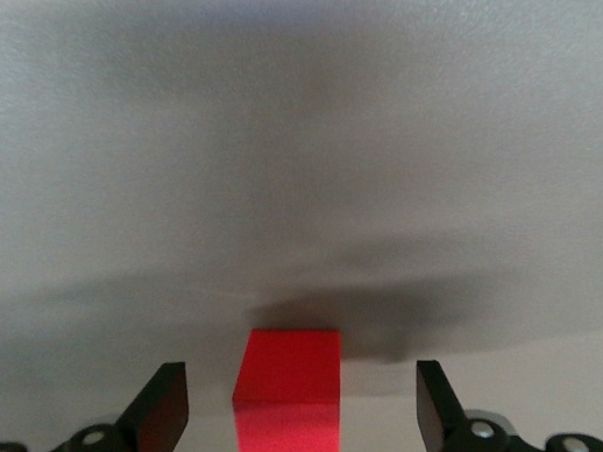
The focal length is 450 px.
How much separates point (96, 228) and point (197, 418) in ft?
0.310

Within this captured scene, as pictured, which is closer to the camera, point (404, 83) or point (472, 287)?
point (404, 83)

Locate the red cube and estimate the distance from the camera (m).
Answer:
(289,415), 0.150 m

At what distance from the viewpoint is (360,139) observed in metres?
0.143

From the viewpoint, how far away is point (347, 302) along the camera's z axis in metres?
0.170

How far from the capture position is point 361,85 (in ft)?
0.446

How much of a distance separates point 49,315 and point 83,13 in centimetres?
11.4

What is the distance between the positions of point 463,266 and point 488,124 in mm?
52

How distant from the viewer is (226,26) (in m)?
0.132

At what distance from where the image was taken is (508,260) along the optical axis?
0.516 ft

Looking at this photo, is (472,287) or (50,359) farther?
(50,359)

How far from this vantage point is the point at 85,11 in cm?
13.3

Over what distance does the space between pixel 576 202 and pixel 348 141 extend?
80 mm

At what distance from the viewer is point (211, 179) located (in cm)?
15.3

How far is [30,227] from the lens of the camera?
166mm

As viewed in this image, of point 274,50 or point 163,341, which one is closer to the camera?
point 274,50

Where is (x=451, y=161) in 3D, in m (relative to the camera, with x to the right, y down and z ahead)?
(0.049, -0.021, 0.144)

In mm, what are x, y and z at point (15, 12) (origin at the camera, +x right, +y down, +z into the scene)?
(-84, -63, 135)
